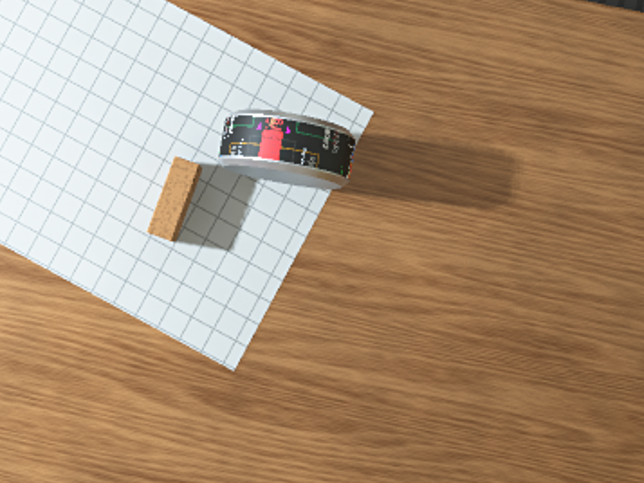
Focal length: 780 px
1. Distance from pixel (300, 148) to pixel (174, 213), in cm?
10.4
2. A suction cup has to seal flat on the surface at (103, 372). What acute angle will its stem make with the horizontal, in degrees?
90
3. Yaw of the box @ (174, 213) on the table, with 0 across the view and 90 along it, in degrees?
70
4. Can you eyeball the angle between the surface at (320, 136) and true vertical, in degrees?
65
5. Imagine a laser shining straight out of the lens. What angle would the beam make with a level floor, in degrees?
85
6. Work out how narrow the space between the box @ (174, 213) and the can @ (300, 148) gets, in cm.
1.5
